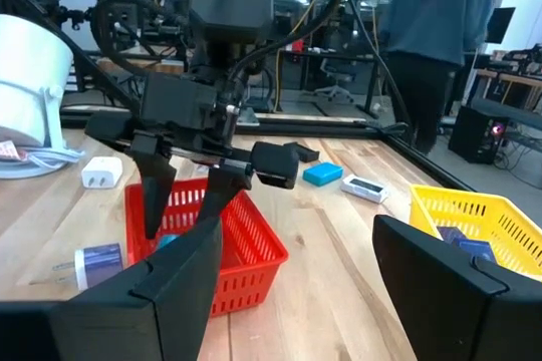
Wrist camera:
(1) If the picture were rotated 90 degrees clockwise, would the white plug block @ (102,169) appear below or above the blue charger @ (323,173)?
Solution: above
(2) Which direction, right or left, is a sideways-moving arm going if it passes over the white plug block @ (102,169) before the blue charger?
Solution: right
